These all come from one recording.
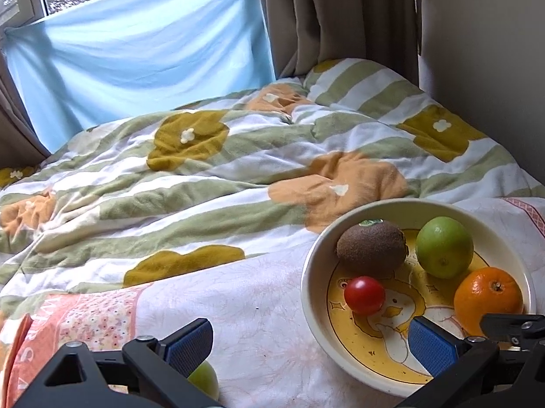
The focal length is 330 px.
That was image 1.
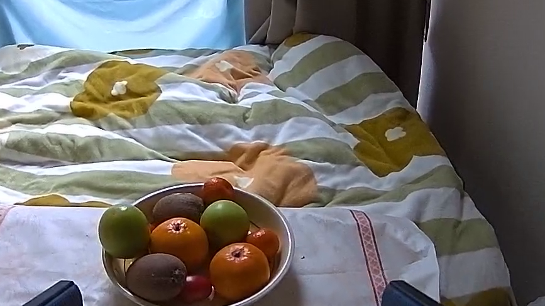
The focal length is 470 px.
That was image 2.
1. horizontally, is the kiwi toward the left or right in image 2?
left
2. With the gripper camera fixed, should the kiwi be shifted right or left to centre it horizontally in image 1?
left
